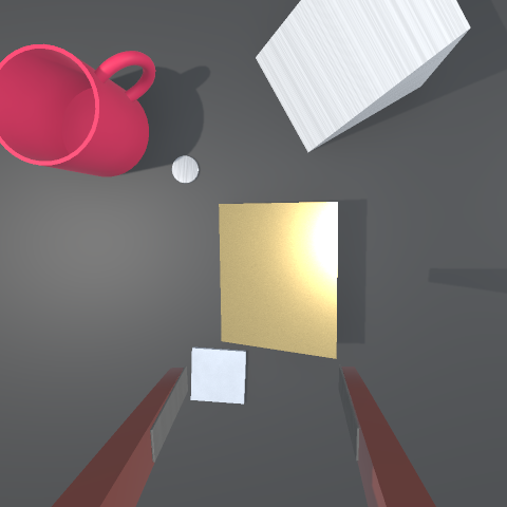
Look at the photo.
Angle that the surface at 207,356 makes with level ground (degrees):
0
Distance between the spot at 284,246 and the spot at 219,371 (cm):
13.9
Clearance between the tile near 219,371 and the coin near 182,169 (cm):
15.6
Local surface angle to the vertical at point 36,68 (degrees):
0
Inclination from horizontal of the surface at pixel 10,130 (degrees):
90
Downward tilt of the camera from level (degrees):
80
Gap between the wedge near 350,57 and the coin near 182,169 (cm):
9.3
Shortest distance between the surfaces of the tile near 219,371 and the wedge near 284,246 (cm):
0.7
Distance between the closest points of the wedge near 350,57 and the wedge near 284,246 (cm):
4.6
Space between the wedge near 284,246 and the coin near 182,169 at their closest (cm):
3.1
